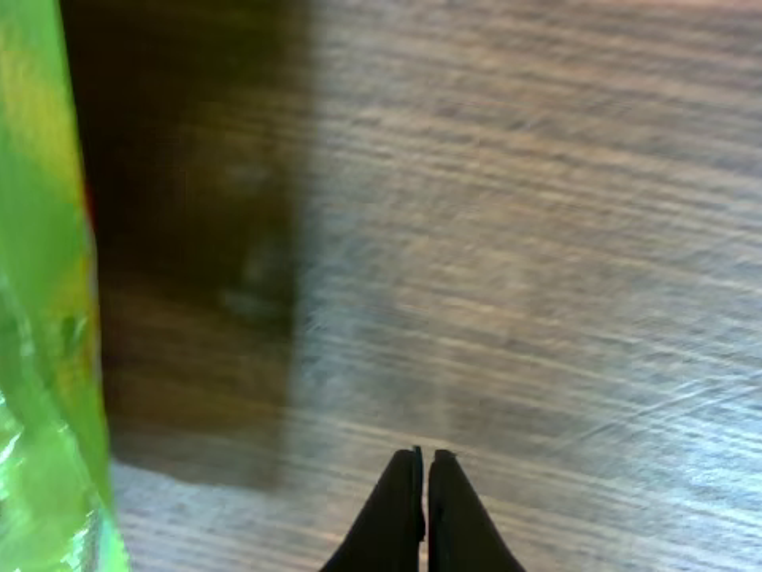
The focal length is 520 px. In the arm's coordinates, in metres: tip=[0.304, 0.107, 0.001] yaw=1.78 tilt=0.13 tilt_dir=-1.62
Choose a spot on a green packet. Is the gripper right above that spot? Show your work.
Green packet: at (13, 431)
Spot straight below the gripper: (431, 428)
Gap right in the picture ≈ -0.068 m
Gap up in the picture ≈ 0.013 m
Picture right, in the arm's axes = (cos(yaw), sin(yaw)) = (cos(1.78), sin(1.78)) = (-0.208, 0.978)
Picture up, in the arm's axes = (-sin(yaw), cos(yaw)) = (-0.978, -0.208)
Move = gap right × picture right + gap up × picture up = -0.068 × (-0.208, 0.978) + 0.013 × (-0.978, -0.208) = (0.001, -0.069) m
Target = tip + move = (0.304, 0.107) + (0.001, -0.069) = (0.305, 0.038) m
Distance to move = √(0.001² + (-0.069)²) = 0.069 m
Lined up (within 0.02 m)? 0.069 ≥ 0.02, so no
